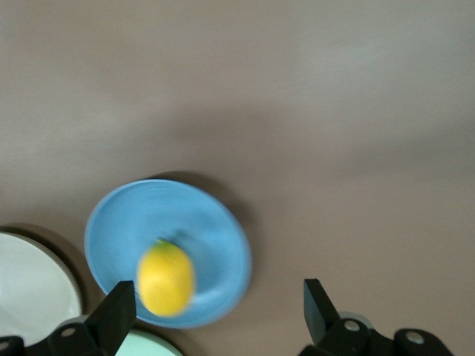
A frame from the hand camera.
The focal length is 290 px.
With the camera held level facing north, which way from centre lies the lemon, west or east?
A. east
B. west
B
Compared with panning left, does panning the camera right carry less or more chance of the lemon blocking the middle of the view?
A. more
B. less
B
